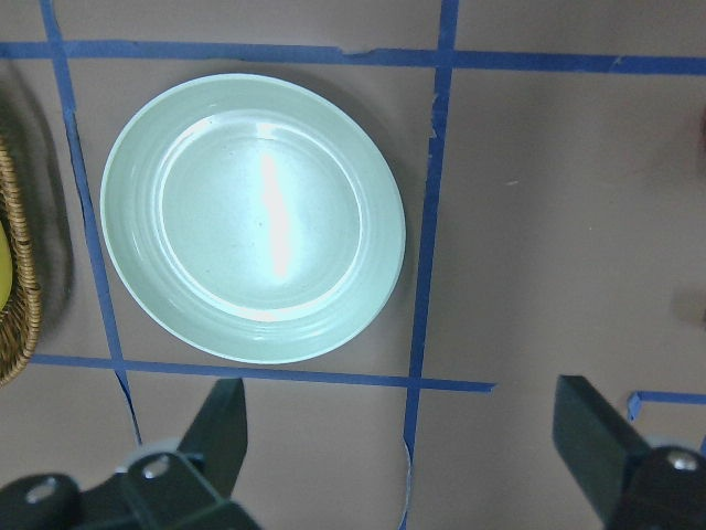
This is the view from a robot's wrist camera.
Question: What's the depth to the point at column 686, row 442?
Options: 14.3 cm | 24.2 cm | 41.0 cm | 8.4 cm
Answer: 41.0 cm

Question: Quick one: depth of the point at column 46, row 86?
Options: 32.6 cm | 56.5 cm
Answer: 32.6 cm

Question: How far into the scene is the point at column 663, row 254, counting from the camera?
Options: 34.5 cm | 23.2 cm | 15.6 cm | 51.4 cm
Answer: 34.5 cm

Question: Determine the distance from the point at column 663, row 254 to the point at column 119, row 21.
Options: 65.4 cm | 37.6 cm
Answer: 37.6 cm

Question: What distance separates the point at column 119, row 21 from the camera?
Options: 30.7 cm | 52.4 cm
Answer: 30.7 cm

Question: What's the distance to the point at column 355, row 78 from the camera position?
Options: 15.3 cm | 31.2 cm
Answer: 31.2 cm

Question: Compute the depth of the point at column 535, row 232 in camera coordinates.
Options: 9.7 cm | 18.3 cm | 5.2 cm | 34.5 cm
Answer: 34.5 cm

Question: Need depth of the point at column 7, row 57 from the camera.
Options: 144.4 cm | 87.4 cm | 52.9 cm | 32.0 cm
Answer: 32.0 cm

